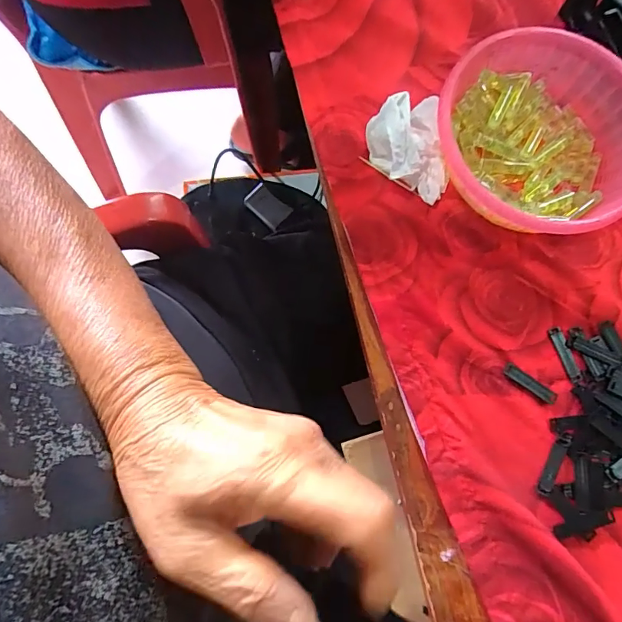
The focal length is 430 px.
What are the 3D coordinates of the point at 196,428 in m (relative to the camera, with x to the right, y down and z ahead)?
(-0.050, 0.052, 0.189)

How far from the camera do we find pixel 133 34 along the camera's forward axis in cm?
53.2

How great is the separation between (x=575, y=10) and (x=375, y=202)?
26.1 centimetres

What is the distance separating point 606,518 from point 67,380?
14.38 inches

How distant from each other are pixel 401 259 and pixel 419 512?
0.195m

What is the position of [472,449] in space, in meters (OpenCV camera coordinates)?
(0.122, 0.104, 0.317)

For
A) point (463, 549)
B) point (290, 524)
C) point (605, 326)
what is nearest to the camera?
point (290, 524)

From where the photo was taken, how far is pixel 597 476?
1.026ft

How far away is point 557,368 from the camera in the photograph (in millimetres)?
337

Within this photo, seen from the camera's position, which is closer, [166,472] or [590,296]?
[166,472]

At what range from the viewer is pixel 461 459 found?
31.3cm

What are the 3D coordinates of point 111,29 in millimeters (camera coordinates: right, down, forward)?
(-232, -328, 530)

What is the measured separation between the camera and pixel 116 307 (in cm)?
22.3

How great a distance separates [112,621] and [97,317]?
130 mm

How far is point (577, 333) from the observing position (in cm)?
34.1

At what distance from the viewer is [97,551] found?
0.179 m

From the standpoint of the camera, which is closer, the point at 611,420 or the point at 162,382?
the point at 162,382

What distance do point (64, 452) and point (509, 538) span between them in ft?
0.974

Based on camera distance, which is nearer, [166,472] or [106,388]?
[166,472]

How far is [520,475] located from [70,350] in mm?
311

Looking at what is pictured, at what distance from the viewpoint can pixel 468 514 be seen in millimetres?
307

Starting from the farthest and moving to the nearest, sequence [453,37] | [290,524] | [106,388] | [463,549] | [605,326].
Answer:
[453,37] > [605,326] > [463,549] > [106,388] > [290,524]

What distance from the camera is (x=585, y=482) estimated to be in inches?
12.35
